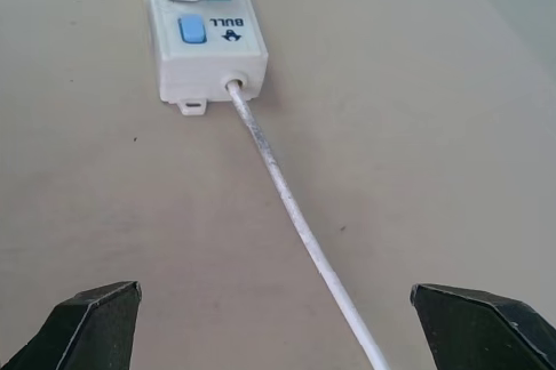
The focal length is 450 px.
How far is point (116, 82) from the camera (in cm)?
26.4
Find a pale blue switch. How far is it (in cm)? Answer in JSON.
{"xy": [190, 24], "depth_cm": 22.9}
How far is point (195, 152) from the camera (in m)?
0.252
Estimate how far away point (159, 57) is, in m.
0.227
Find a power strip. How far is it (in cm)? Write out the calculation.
Pixel: (207, 41)
Edge pixels: (153, 50), (260, 33)
Apparent span = sqrt((260 - 153)**2 + (50 - 33)**2) = 108 px
Real span ~ 5.7 cm
Depth = focal length * real span / apparent span = 450 * 5.7 / 108 = 23.8 cm
